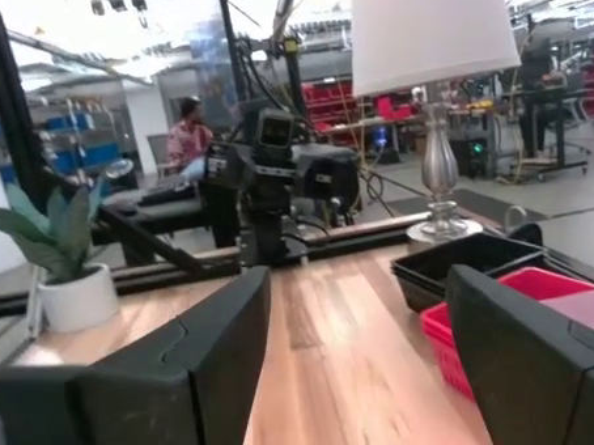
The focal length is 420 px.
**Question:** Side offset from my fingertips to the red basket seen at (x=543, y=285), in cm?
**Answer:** 22.1 cm to the right.

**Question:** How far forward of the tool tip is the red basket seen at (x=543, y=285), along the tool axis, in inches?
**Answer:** 11.1 in.

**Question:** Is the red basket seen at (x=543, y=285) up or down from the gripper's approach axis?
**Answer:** Down.

